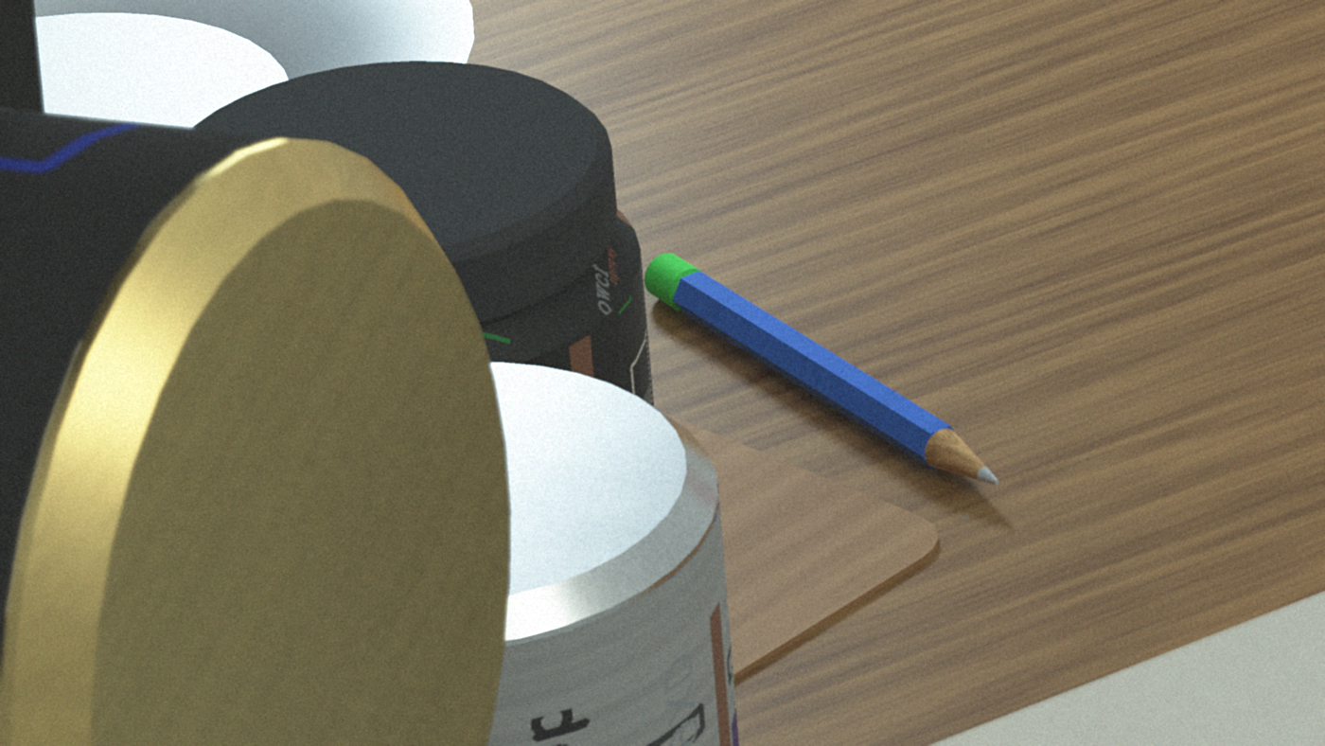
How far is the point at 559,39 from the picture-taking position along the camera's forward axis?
45.93 inches

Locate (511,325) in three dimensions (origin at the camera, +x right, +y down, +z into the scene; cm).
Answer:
(-2.3, -0.7, 88.1)

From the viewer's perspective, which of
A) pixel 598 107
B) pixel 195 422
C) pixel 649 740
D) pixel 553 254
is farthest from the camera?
pixel 598 107

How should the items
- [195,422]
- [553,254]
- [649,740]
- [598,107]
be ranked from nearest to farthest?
[195,422] → [649,740] → [553,254] → [598,107]

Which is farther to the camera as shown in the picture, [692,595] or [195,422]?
[692,595]

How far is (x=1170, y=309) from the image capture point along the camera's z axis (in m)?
1.049

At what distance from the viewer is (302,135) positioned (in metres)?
0.907

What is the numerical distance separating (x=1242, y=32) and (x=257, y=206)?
737 mm

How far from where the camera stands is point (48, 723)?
1.335 ft

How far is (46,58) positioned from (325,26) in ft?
0.186

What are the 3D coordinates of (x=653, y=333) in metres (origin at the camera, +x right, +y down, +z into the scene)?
(-0.002, -0.007, 1.055)

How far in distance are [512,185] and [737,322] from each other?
0.161 meters

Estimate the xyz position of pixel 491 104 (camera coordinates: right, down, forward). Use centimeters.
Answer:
(-2.7, -4.2, 91.2)

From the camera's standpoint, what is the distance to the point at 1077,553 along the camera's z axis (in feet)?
3.204

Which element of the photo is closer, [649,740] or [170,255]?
[170,255]

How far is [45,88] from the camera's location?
1.152m

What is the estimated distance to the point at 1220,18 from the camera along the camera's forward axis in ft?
3.781

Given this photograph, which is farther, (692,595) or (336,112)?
(336,112)

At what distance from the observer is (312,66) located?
1.146 metres

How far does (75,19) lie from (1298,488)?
0.308m

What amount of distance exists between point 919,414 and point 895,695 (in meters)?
0.078

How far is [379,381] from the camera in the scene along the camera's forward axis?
1.452 ft

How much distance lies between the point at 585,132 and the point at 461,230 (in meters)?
0.035
